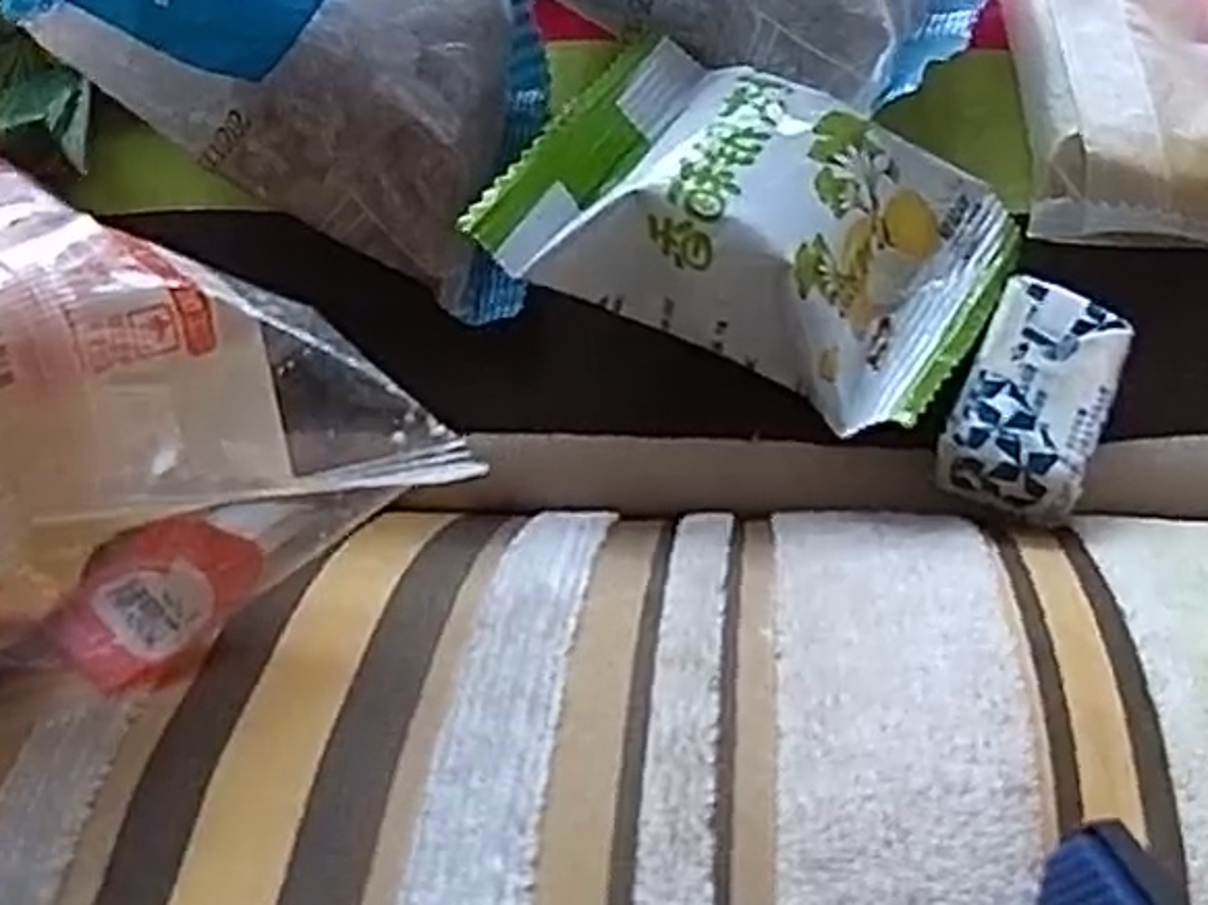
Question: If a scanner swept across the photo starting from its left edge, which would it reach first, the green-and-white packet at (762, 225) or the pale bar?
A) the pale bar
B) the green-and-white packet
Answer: B

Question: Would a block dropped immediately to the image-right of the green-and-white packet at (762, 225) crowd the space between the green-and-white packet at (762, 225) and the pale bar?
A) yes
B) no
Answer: A

